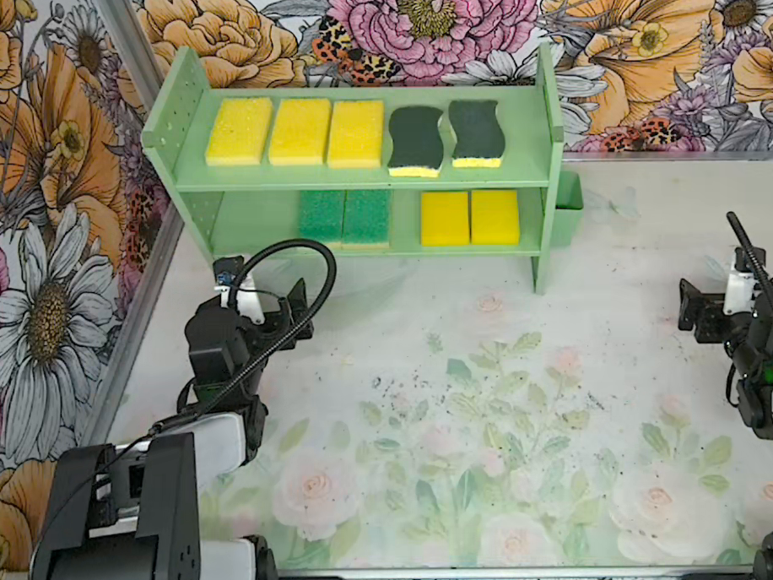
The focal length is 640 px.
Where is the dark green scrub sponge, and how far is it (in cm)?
(479, 144), 84.6 cm
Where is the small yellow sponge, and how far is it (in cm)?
(444, 214), 96.0 cm
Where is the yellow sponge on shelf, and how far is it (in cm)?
(494, 214), 96.2 cm
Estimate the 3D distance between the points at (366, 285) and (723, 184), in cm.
69.7
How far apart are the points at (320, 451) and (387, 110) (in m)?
0.480
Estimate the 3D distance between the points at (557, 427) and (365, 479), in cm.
27.2
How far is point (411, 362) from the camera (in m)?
0.961
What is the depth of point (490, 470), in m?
0.863
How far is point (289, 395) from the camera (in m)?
0.933
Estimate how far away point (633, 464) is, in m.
0.866
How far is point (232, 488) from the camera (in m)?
0.849
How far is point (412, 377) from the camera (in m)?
0.948
